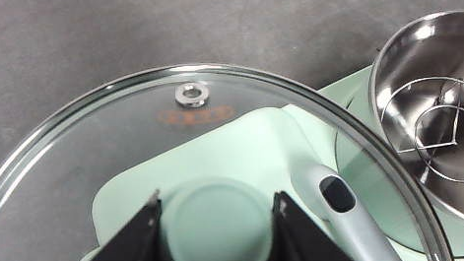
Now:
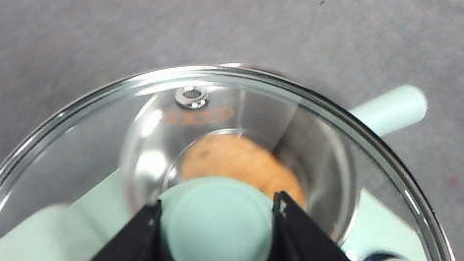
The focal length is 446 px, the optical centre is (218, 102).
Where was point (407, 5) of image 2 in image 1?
out of view
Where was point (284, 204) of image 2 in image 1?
on the gripper
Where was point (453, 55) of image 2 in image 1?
out of view
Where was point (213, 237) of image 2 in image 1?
moved
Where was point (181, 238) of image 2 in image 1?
moved
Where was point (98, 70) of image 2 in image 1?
out of view
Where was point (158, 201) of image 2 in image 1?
on the gripper
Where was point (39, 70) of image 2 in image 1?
out of view
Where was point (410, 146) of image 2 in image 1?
out of view
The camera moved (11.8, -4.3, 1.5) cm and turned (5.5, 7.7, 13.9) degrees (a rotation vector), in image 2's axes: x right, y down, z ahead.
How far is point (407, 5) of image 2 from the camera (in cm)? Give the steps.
In image 1: out of view, so can't triangulate
Depth ≈ 56.9 cm
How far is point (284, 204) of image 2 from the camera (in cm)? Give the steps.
In image 1: it moves with the camera, so can't triangulate
Depth ≈ 11.2 cm
